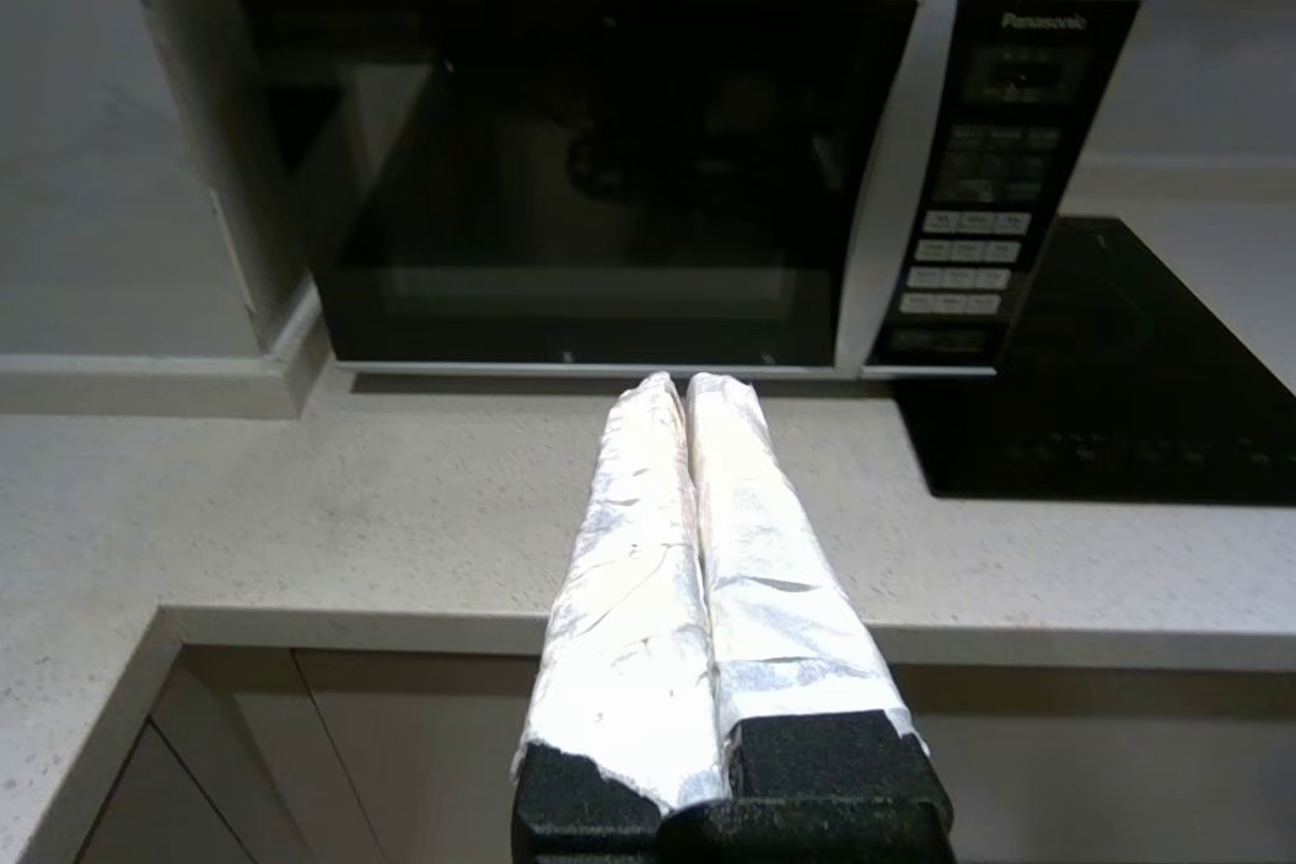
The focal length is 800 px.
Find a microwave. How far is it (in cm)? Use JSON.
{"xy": [628, 186], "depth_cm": 48.1}
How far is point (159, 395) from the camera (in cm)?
57.1
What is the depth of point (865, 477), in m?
0.539
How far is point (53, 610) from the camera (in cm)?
46.1
